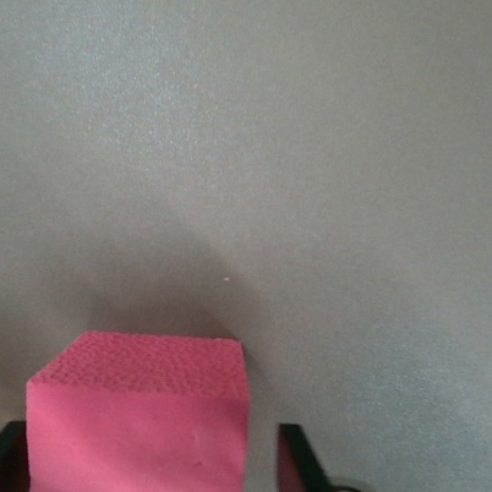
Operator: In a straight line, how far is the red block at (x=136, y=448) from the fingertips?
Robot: 4.1 centimetres
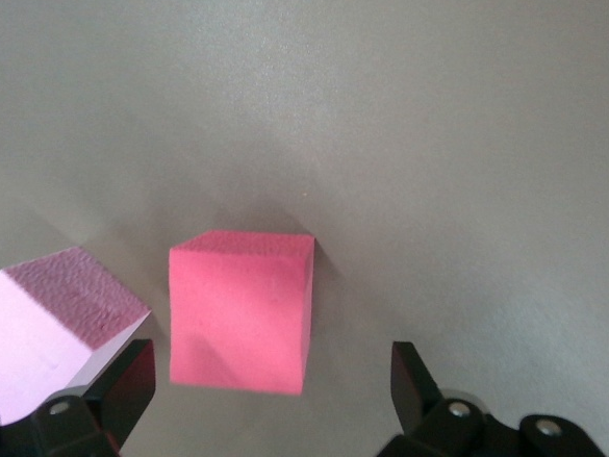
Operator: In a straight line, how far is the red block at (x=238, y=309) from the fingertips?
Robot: 2.7 centimetres
